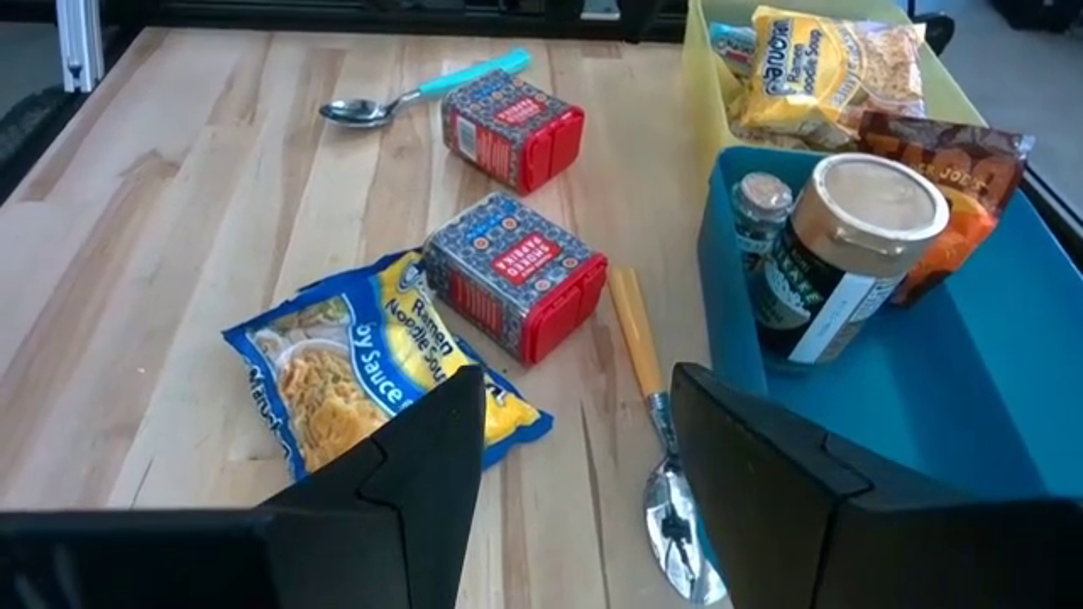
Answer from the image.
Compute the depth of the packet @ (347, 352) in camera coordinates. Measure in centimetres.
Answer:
27.0 cm.
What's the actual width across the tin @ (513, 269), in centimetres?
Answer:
9.1 cm.
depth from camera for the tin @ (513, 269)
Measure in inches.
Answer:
11.5 in.
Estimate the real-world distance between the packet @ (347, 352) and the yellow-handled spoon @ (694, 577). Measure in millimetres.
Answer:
192 mm.
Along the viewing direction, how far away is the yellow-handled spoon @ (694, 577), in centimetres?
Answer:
24.3 cm.
